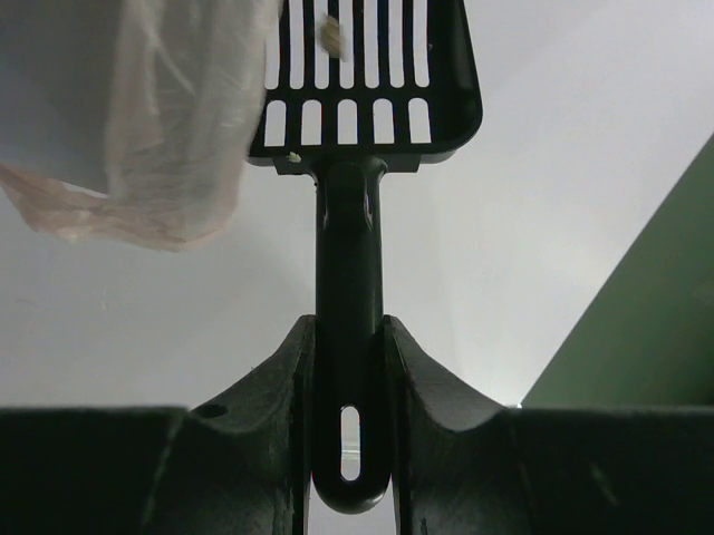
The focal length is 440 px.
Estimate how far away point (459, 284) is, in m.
0.67
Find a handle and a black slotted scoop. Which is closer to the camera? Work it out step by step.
Handle: at (348, 373), depth ≈ 12.6 cm
Black slotted scoop: at (377, 83), depth ≈ 18.6 cm
Depths: 12.6 < 18.6
Closer: handle
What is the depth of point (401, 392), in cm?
9.1
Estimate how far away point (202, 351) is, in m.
0.64
